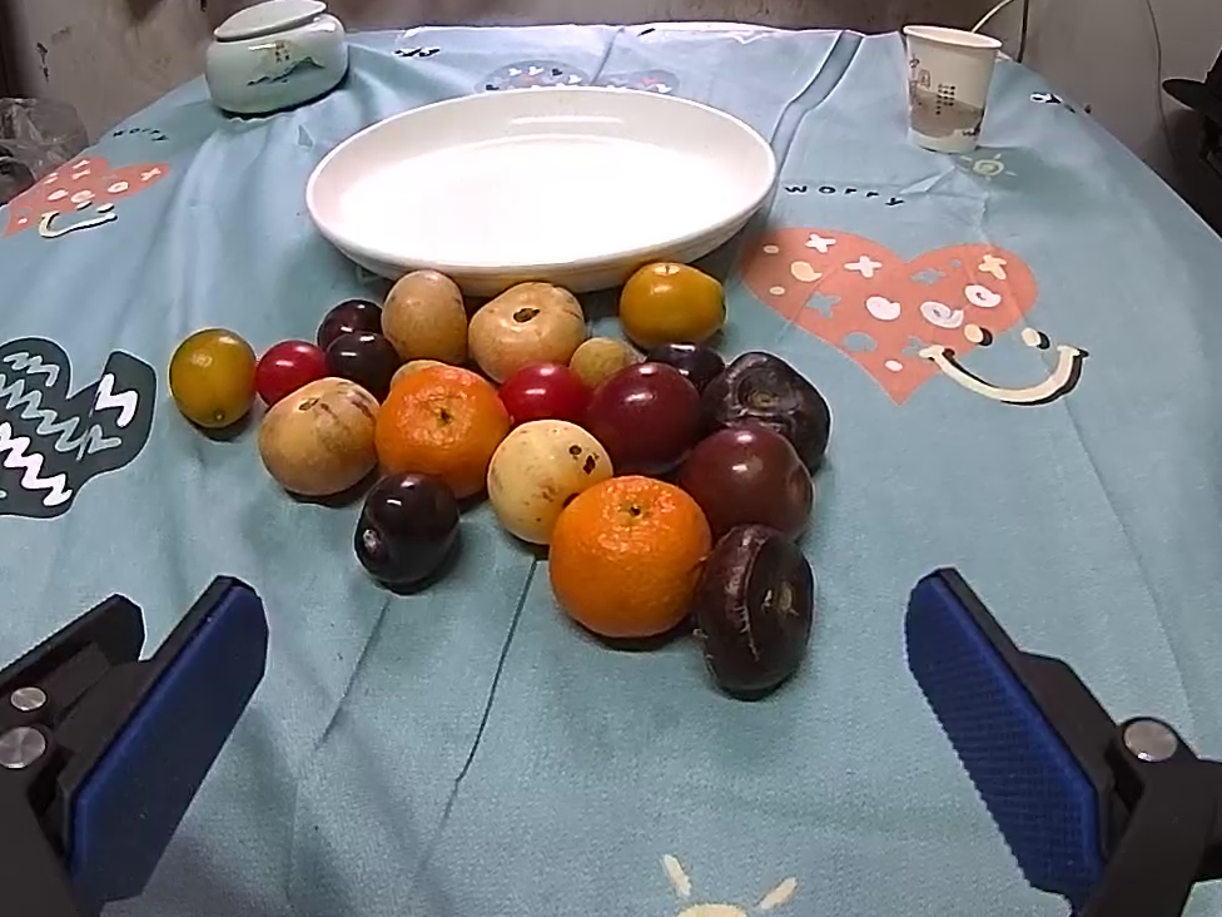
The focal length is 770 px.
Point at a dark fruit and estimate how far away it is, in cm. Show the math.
Location: (756, 392)
Endpoints: (716, 378), (829, 430)
Apparent span = √((829 − 716)² + (430 − 378)²) = 124 px
Physical span ≈ 4.3 cm
Distance from the camera = focal length × physical span / apparent span = 770 × 4.3 / 124 = 26.7 cm
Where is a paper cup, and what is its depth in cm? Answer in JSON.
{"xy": [950, 64], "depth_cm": 45.9}
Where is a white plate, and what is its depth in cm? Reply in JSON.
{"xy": [491, 188], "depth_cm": 44.9}
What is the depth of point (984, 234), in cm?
39.1
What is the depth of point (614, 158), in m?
0.476
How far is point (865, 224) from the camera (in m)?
0.408
